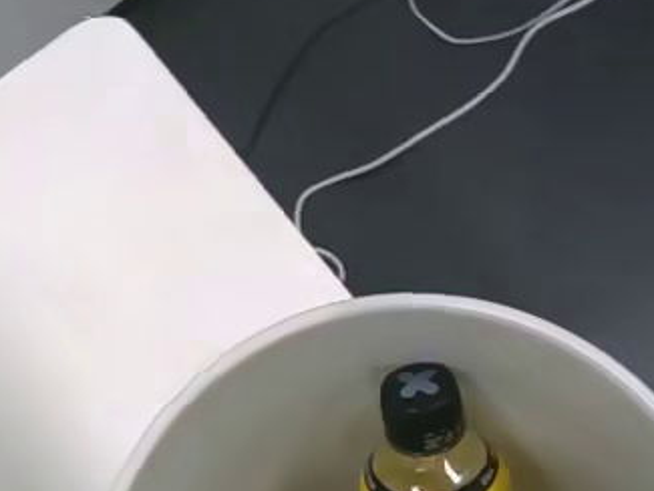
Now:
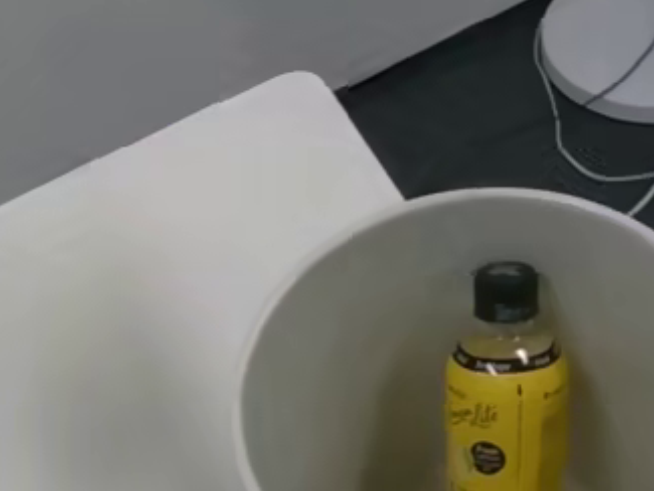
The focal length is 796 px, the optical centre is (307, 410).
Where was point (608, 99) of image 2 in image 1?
out of view
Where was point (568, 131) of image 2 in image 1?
out of view
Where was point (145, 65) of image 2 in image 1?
out of view
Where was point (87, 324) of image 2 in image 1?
out of view
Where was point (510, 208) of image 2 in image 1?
[411, 317]
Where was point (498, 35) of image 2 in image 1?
out of view
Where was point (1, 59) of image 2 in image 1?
out of view
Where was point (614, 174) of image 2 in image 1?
[477, 34]
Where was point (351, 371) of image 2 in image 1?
out of view
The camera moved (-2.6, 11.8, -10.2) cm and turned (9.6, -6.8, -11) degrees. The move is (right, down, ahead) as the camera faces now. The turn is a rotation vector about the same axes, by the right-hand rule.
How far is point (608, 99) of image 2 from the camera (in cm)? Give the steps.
Same point in image 1: out of view, so can't triangulate
Estimated depth ≈ 164.7 cm
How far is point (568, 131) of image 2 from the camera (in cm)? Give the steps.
Same point in image 1: out of view, so can't triangulate
Estimated depth ≈ 168.6 cm
